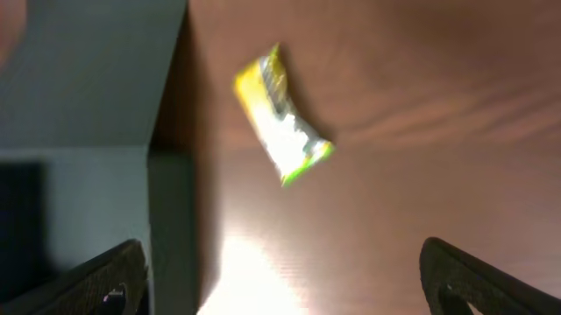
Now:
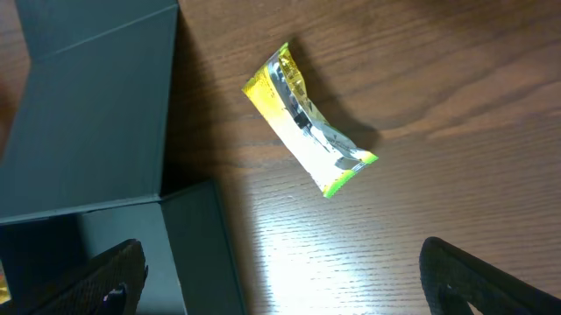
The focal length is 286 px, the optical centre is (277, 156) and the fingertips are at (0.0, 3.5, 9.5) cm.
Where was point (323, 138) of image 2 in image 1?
[294, 125]
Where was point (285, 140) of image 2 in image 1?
[260, 126]
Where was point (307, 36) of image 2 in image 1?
[293, 43]
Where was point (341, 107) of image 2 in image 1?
[311, 105]
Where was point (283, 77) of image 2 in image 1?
[270, 71]
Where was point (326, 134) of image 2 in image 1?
[297, 122]
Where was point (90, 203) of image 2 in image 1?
[82, 146]
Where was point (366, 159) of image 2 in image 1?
[325, 151]
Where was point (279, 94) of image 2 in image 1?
[264, 84]
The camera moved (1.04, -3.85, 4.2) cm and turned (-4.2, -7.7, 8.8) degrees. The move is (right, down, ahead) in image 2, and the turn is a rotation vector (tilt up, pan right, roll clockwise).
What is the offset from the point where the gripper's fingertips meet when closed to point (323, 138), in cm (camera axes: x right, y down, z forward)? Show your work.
In image 1: (294, 125)
Lens distortion: small
With the camera's turn undone = (294, 125) rotated by (4.2, 7.7, -8.8) degrees = (327, 98)
Parallax in y = 98 - 138 = -40 px
Pixels from centre = 98 - 156 = -58 px
Depth = (focal length * move down - pixels from centre * move ahead) / parallax = (286 * (-3.85) - (-58) * 4.2) / (-40) = (-1101.1 - (-243.6)) / (-40) = -857.5 / (-40) = 21.4 cm
Right of the camera = (x - centre x) * depth / focal length = (323 - 277) * 21.4 / 286 = 3.4 cm
Down from the camera = (y - centre y) * depth / focal length = (138 - 156) * 21.4 / 286 = -1.3 cm
Offset = (right, down, depth) - fingertips = (3.4, -1.3, 21.4) - (0.0, 3.5, 9.5) = (3.4, -4.8, 11.9) cm
Is that point where the fingertips would close? no
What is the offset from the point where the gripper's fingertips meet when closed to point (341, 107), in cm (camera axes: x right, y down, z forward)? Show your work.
In image 1: (311, 105)
Lens distortion: small
With the camera's turn undone = (311, 105) rotated by (4.2, 7.7, -8.8) degrees = (341, 74)
Parallax in y = 74 - 107 = -33 px
Pixels from centre = 74 - 156 = -82 px
Depth = (focal length * move down - pixels from centre * move ahead) / parallax = (286 * (-3.85) - (-82) * 4.2) / (-33) = (-1101.1 - (-344.4)) / (-33) = -756.7 / (-33) = 22.9 cm
Right of the camera = (x - centre x) * depth / focal length = (341 - 277) * 22.9 / 286 = 5.1 cm
Down from the camera = (y - centre y) * depth / focal length = (107 - 156) * 22.9 / 286 = -3.9 cm
Offset = (right, down, depth) - fingertips = (5.1, -3.9, 22.9) - (0.0, 3.5, 9.5) = (5.1, -7.4, 13.4) cm
Is that point where the fingertips would close? no
